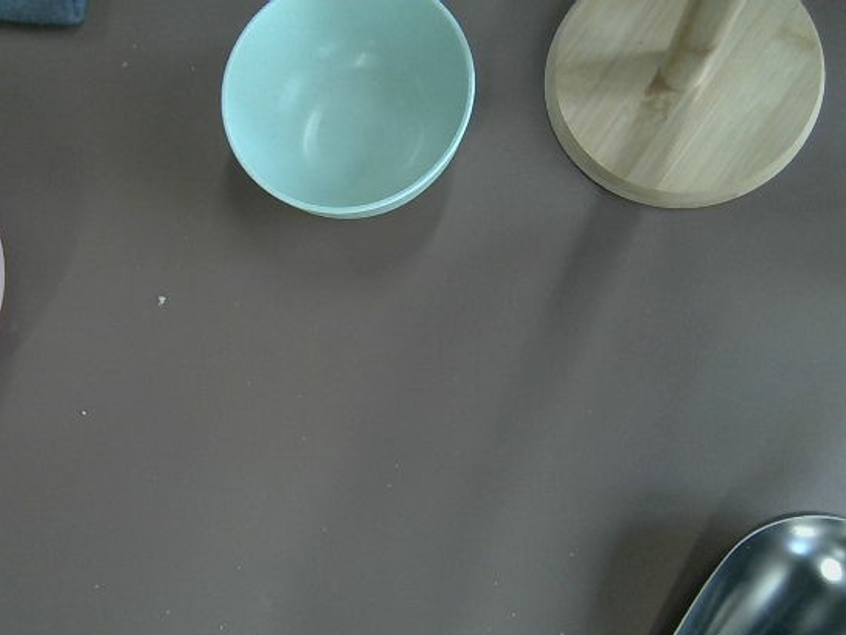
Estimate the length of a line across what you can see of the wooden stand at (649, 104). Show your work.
True span ≈ 14.6 cm
Edge pixels: (547, 104), (820, 104)
Apparent span = 820 - 547 = 273 px
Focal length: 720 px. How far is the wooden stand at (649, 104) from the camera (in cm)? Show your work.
Depth = focal length * true span / apparent span = 720 * 14.6 / 273 = 38.5 cm
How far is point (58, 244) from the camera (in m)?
0.446
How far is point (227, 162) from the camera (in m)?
0.438
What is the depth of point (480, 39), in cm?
42.8
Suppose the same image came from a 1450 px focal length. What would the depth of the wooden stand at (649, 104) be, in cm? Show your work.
Depth = focal length * true span / apparent span = 1450 * 14.6 / 273 = 77.5 cm
